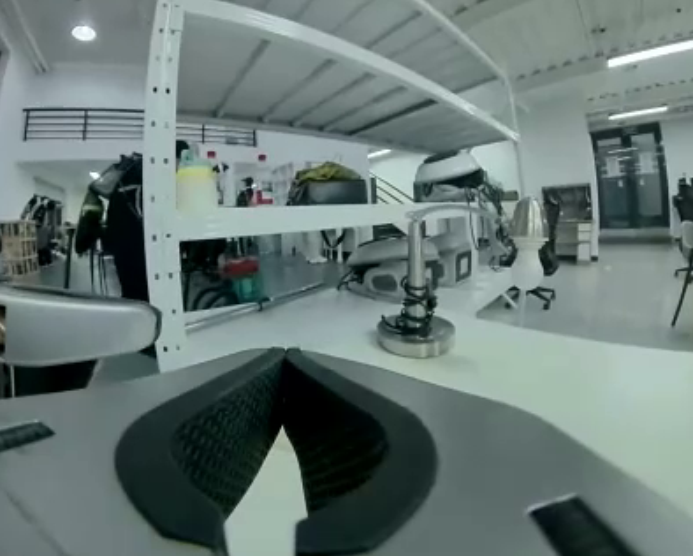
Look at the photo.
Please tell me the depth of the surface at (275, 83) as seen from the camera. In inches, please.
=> The camera is separated from the surface at (275, 83) by 25 inches.
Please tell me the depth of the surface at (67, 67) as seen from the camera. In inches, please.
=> The camera is separated from the surface at (67, 67) by 98 inches.
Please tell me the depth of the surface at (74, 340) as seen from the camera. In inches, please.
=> The camera is separated from the surface at (74, 340) by 3 inches.
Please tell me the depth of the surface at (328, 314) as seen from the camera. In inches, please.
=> The camera is separated from the surface at (328, 314) by 38 inches.
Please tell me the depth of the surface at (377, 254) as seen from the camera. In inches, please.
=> The camera is separated from the surface at (377, 254) by 44 inches.
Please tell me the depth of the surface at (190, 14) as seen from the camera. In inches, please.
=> The camera is separated from the surface at (190, 14) by 10 inches.
